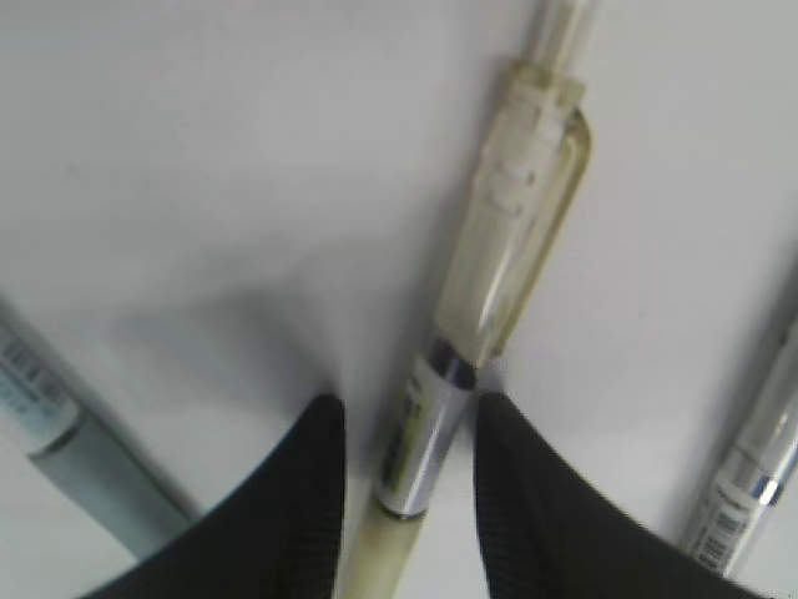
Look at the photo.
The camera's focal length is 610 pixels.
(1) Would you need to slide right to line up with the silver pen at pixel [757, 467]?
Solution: yes
